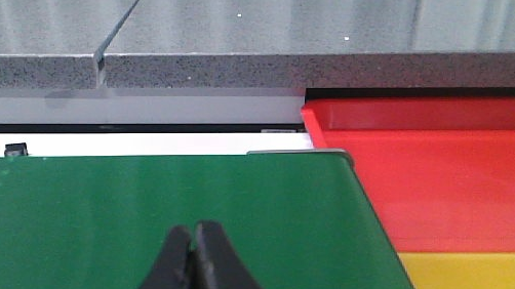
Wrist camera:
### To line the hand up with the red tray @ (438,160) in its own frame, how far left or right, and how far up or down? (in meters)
right: 0.236m and down: 0.135m

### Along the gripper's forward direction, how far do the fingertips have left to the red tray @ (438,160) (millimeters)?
approximately 357mm

